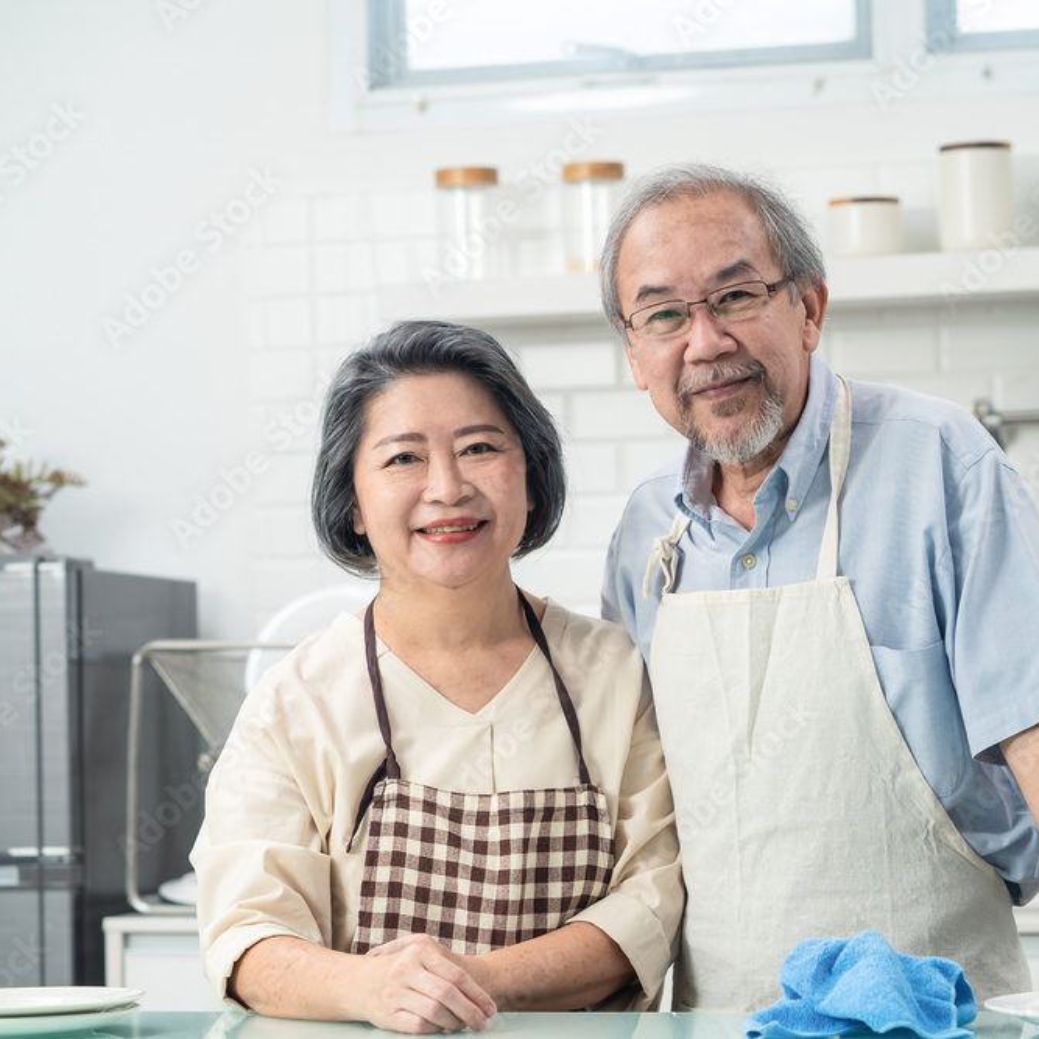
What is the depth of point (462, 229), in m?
3.459
